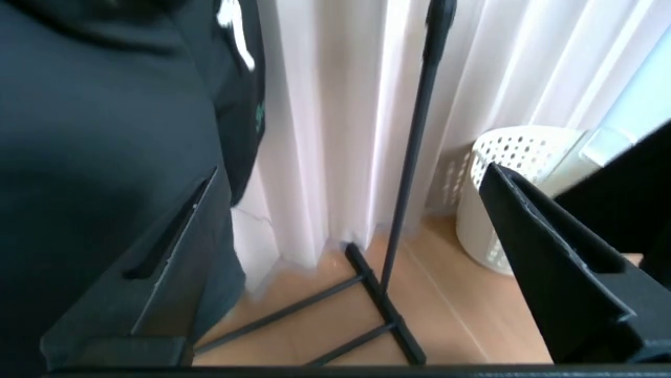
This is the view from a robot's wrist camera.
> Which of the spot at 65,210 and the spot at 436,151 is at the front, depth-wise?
spot at 65,210
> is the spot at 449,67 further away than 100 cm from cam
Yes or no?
No
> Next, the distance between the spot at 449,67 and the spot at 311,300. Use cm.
73.1
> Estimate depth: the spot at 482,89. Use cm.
89.8
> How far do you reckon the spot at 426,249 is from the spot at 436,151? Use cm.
37.8
